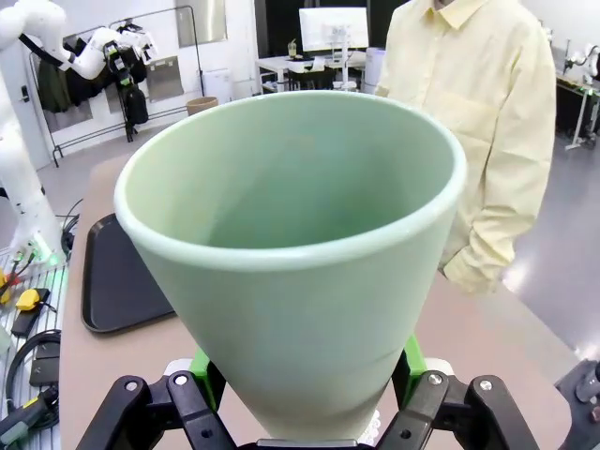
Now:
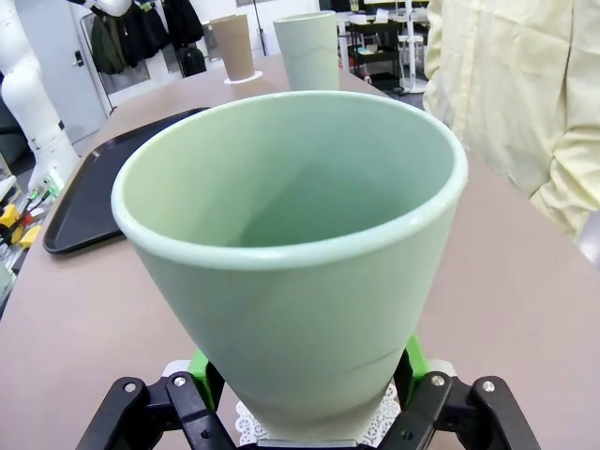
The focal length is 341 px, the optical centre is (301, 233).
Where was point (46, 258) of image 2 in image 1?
[85, 334]
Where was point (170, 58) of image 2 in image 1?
[112, 98]
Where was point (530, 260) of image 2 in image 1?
[449, 321]
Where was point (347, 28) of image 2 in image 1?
[285, 75]
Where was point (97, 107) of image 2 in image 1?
[41, 146]
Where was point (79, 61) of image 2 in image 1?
[25, 97]
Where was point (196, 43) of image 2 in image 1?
[138, 84]
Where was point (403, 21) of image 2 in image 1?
[339, 66]
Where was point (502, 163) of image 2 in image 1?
hidden
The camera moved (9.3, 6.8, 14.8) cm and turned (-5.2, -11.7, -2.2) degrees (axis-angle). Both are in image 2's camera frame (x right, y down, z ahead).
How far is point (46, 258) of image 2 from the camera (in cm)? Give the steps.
Match in image 1: (85, 334)
Lens distortion: too large to triangulate
Depth ≈ 34.4 cm
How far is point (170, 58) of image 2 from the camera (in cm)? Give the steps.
Match in image 1: (112, 98)
Lens distortion: too large to triangulate
Depth ≈ 324.3 cm
